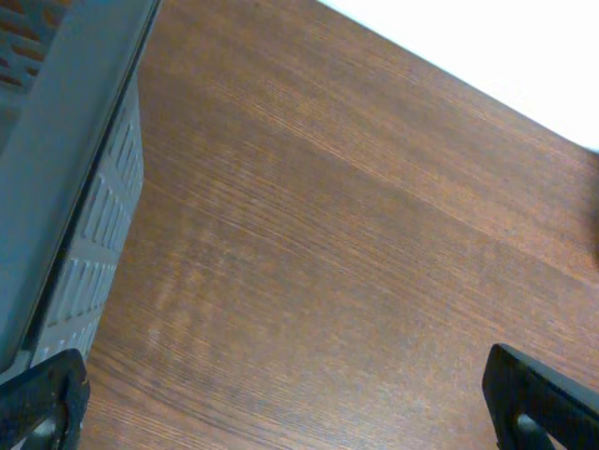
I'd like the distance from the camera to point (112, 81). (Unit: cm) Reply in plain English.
The camera depth at point (112, 81) is 11.8 centimetres.

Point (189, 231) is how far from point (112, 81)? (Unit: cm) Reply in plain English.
The Euclidean distance from point (112, 81) to point (189, 231) measures 25.2 centimetres.

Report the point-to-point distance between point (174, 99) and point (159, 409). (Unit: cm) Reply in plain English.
The Euclidean distance from point (174, 99) to point (159, 409) measures 27.6 centimetres.

